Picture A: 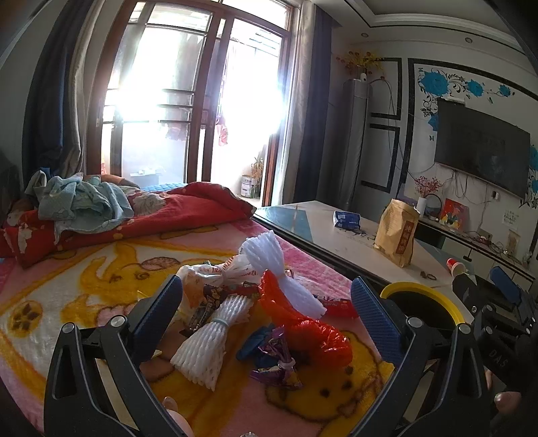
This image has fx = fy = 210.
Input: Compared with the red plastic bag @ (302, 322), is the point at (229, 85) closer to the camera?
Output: Nope
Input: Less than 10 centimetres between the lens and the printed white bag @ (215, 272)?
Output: Nope
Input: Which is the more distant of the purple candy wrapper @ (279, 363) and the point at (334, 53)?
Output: It would be the point at (334, 53).
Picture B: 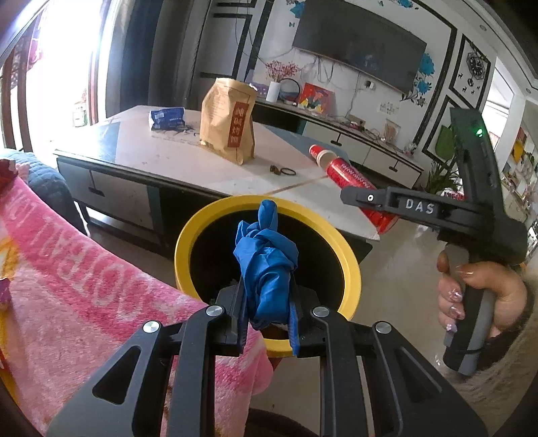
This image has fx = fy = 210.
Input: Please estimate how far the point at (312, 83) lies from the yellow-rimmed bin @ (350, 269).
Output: approx 201 centimetres
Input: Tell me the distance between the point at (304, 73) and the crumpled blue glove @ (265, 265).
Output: approx 214 centimetres
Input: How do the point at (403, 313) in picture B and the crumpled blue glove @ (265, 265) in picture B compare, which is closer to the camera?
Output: The crumpled blue glove @ (265, 265) in picture B, by the look of it.
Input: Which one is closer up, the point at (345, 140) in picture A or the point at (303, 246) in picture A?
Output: The point at (303, 246) in picture A is closest.
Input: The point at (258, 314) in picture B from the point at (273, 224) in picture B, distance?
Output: Just about 6 centimetres.
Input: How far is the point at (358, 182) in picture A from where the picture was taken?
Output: Somewhere near 239 centimetres.
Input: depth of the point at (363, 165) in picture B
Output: Depth: 175 centimetres.
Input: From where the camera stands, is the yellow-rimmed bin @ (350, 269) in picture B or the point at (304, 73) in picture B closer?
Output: The yellow-rimmed bin @ (350, 269) in picture B is closer.
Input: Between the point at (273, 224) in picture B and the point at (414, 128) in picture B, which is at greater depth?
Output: That would be the point at (414, 128) in picture B.
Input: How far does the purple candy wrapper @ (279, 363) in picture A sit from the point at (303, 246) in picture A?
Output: About 76 centimetres.
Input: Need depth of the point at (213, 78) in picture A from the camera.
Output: Estimated at 141 centimetres.
